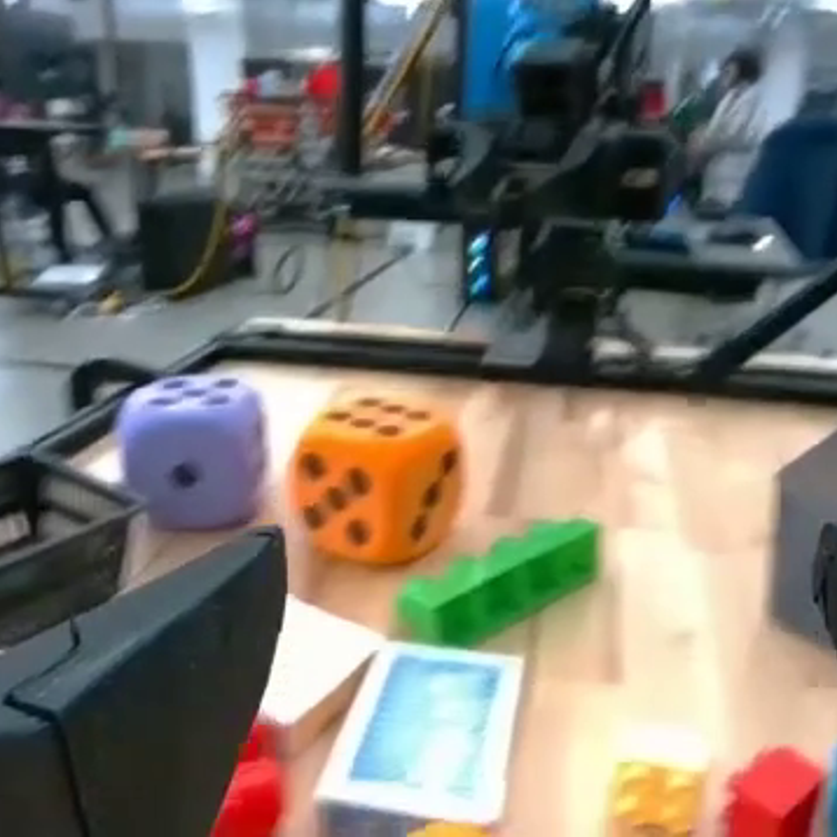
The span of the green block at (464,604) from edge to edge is 4.0 cm.
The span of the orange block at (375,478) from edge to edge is 10.2 cm.
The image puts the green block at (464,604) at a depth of 37.2 cm.
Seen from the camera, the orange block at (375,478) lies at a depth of 42.1 cm.
